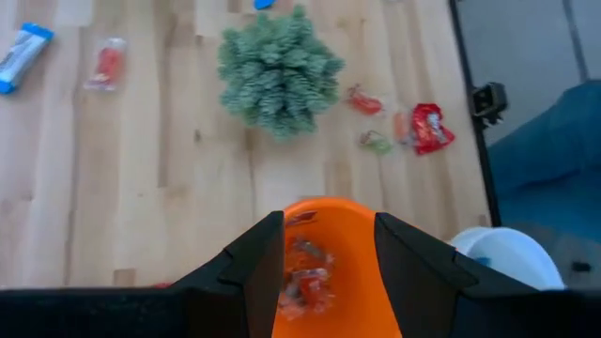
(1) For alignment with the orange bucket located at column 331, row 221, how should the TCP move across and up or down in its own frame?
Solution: Right 0.8 in, then down 4.3 in
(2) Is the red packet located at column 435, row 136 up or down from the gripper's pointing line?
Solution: Down
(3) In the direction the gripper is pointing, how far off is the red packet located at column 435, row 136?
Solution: 14.5 in
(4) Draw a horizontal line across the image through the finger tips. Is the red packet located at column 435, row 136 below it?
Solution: No
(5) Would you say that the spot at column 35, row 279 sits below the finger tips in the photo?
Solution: Yes
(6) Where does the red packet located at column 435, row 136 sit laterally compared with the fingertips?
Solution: Right 7.7 in
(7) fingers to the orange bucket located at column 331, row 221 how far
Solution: 9.0 in
